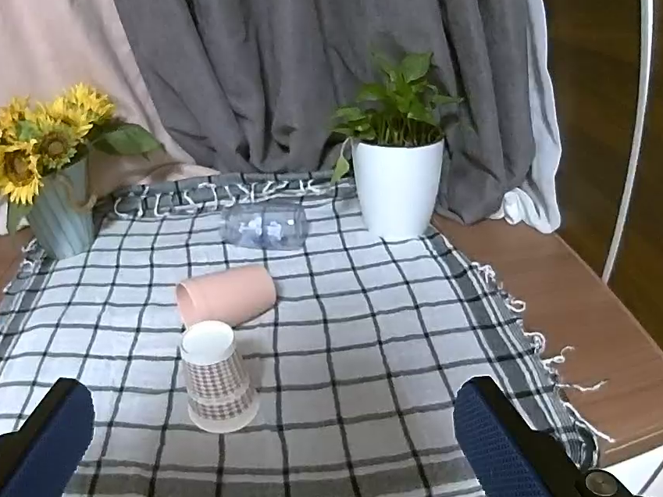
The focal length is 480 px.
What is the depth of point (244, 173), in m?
0.867
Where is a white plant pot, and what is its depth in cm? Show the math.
Location: (398, 182)
Edges: (358, 193), (438, 189)
Span in pixels = √((438 − 358)² + (193 − 189)²) = 80 px
Physical span ≈ 12.0 cm
Depth = focal length × physical span / span in pixels = 480 × 12.0 / 80 = 72.0 cm
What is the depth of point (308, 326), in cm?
56.1
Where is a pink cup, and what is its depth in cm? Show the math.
Location: (237, 295)
Edges: (178, 310), (274, 287)
Span in pixels = √((274 − 178)² + (310 − 287)²) = 99 px
Physical span ≈ 11.9 cm
Depth = focal length × physical span / span in pixels = 480 × 11.9 / 99 = 57.7 cm
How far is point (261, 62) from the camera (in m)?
0.769
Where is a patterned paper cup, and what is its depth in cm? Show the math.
Location: (220, 390)
Edges: (185, 381), (247, 372)
Span in pixels = √((247 − 185)² + (381 − 372)²) = 63 px
Physical span ≈ 5.6 cm
Depth = focal length × physical span / span in pixels = 480 × 5.6 / 63 = 42.7 cm
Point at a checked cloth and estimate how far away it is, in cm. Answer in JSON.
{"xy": [351, 468], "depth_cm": 38.3}
